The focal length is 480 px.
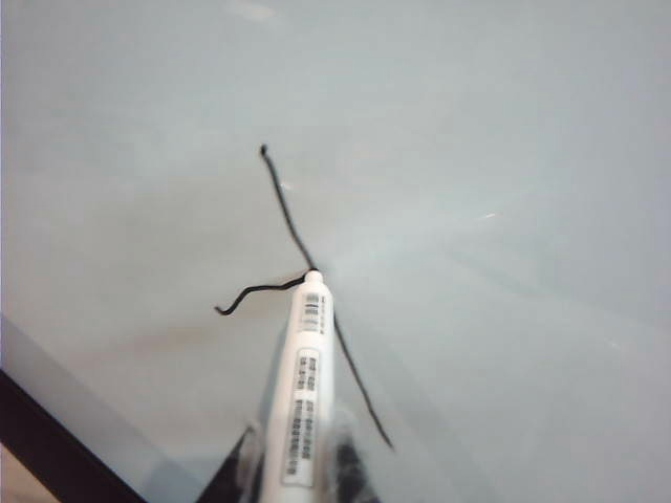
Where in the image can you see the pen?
(303, 398)

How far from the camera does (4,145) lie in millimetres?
253
